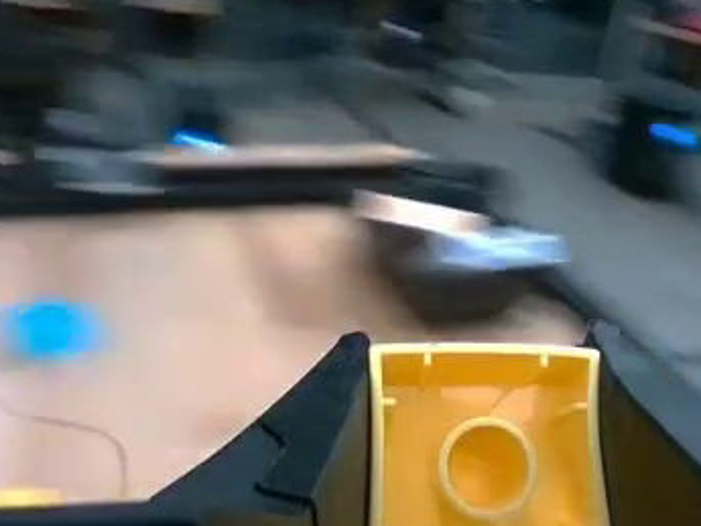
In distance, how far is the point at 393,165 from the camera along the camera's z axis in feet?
2.315

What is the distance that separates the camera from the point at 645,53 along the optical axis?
3440mm

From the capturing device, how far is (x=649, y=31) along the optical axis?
3.404 metres

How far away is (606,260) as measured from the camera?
259.1 centimetres

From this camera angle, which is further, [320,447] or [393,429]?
[393,429]

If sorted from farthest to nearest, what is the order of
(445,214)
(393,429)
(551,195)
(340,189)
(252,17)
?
(252,17) → (551,195) → (340,189) → (445,214) → (393,429)

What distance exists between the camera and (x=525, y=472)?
0.315 ft

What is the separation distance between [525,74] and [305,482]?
4.968m

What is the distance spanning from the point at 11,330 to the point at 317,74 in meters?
4.165

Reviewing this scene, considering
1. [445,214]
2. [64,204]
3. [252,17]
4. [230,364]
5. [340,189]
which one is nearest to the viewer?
[230,364]

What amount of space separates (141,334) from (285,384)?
0.101 m

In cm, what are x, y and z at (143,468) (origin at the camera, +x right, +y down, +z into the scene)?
(-9.6, 9.6, 32.1)

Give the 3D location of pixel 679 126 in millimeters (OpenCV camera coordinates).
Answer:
(1640, -679, 3123)

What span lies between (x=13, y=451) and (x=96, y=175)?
0.311 metres

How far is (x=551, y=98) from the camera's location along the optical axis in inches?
183.67

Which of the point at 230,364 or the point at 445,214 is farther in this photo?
the point at 445,214

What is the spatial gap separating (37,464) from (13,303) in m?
0.157

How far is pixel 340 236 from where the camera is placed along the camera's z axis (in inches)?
22.57

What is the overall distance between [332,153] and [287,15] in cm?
373.7

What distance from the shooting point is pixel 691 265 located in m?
2.625

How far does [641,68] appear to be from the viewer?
3.456 m

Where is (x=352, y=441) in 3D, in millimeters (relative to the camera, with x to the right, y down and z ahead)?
(0, 21, 77)

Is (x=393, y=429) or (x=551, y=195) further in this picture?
(x=551, y=195)
